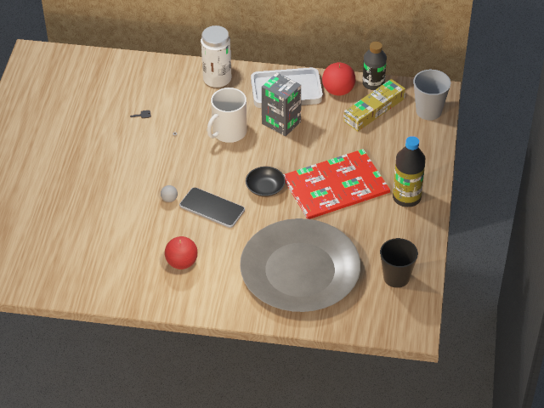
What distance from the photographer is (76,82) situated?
11.566ft

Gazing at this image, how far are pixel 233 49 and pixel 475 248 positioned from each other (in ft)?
3.360

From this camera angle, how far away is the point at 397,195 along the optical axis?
3227 millimetres

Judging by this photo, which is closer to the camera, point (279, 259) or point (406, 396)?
point (279, 259)

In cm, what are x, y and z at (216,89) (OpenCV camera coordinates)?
(-14.0, -28.7, 350.7)

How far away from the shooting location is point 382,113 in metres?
3.440

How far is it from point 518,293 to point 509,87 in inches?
58.87

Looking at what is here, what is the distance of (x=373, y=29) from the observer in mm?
3767

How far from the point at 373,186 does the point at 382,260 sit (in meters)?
0.294

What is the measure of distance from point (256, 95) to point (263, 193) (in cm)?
33.1

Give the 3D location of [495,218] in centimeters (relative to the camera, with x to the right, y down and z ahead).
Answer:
(70.3, 4.7, 440.5)

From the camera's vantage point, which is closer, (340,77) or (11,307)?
(11,307)

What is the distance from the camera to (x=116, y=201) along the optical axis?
3.255 metres

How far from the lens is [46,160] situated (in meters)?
3.346

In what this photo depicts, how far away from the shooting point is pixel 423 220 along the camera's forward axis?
321.3 cm

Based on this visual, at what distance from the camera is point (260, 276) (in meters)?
3.093

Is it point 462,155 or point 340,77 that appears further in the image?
point 462,155
